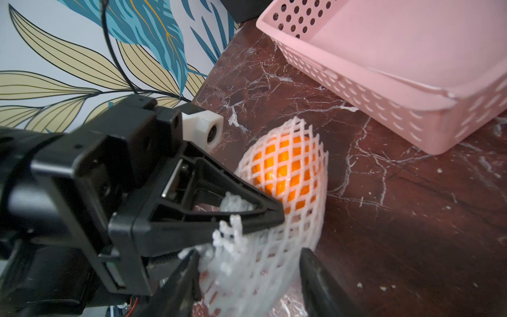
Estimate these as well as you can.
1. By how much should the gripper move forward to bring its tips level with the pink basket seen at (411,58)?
Around 14.5 cm to go.
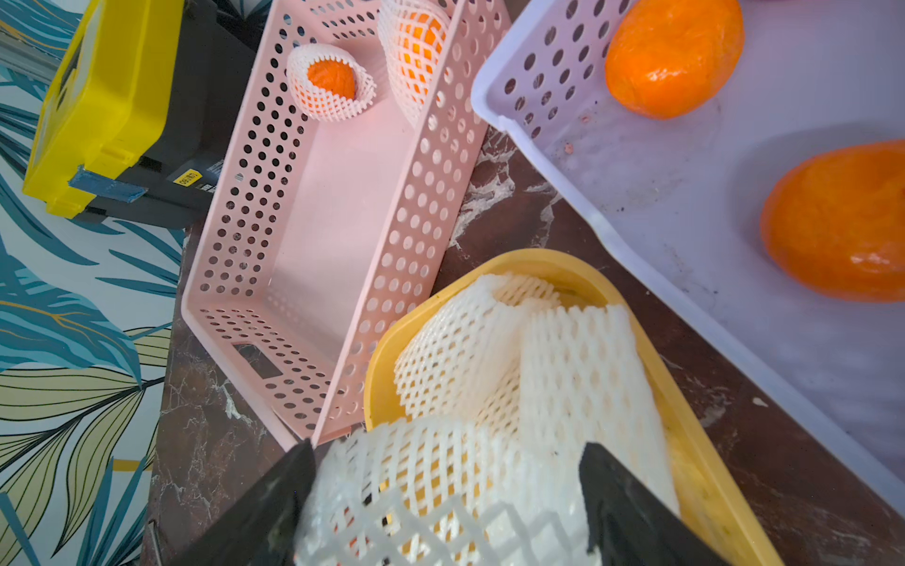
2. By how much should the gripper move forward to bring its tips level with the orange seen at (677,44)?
Around 12.9 cm to go.
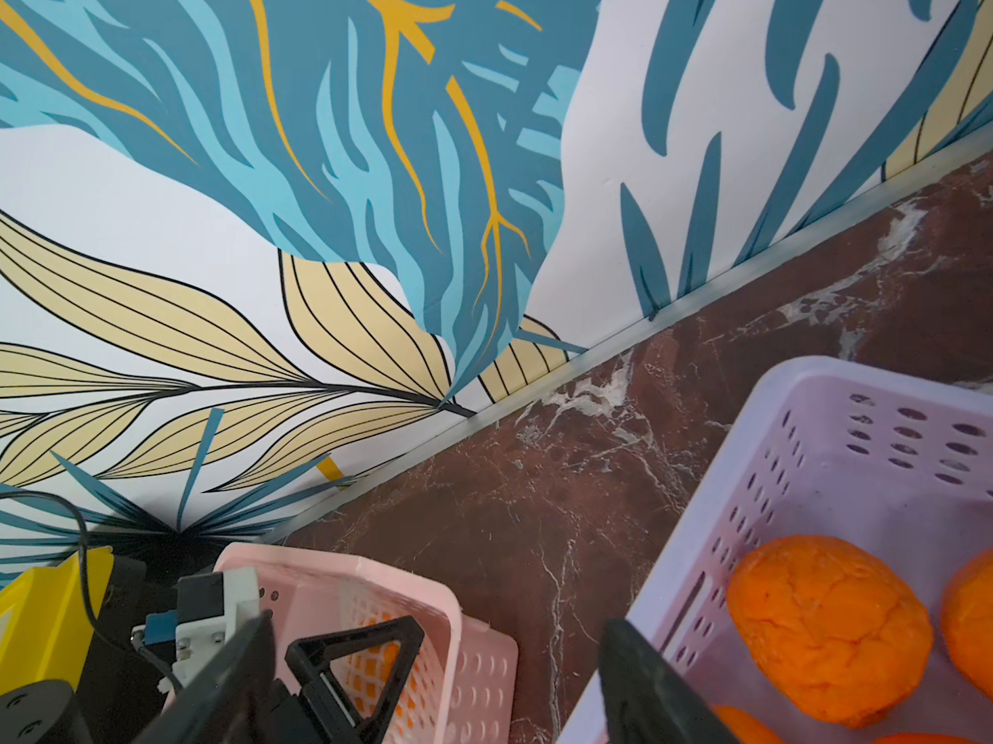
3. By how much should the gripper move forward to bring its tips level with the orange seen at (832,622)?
Around 4.9 cm to go.
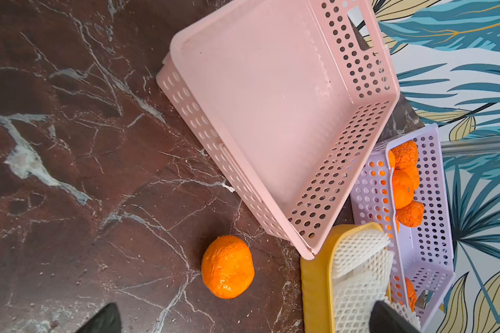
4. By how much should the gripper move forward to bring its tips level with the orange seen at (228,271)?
Around 13.3 cm to go.
